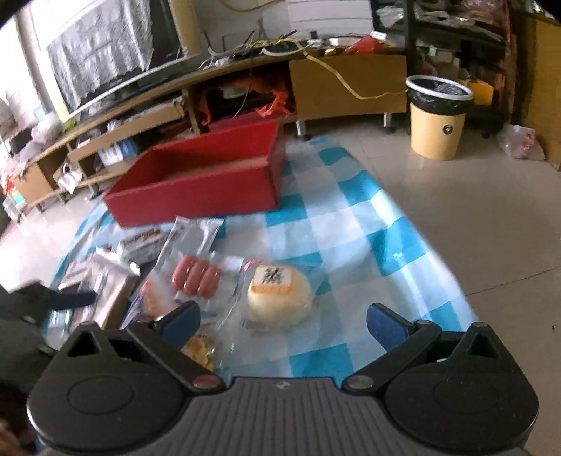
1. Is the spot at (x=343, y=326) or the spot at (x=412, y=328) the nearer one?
spot at (x=412, y=328)
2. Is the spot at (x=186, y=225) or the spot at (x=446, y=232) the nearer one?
spot at (x=186, y=225)
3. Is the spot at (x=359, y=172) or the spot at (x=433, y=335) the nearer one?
spot at (x=433, y=335)
